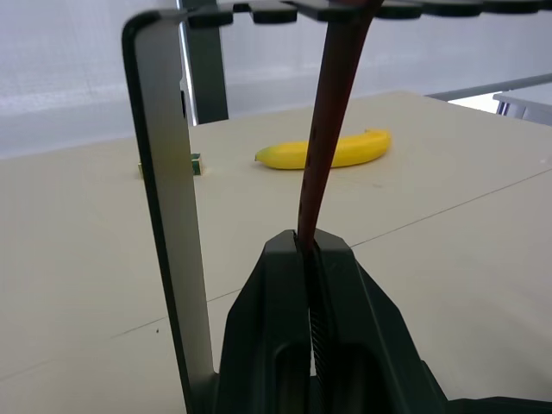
How far off is the spot at (431,243) from whoever took this picture? -> ~28.5 centimetres
Let me know the depth of the spot at (106,21). -> ~61.6 centimetres
For this image, determine the depth of the spot at (145,310). -> ~22.9 centimetres
